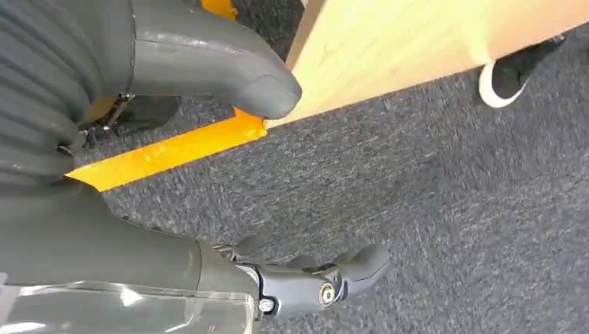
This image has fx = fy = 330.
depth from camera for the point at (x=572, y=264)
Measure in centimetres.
83.3 cm
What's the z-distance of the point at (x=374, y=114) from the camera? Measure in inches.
30.0 in
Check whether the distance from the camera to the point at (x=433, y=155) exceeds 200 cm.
no
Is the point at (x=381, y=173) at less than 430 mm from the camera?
no
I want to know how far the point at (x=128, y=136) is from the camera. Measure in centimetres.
68.8 cm
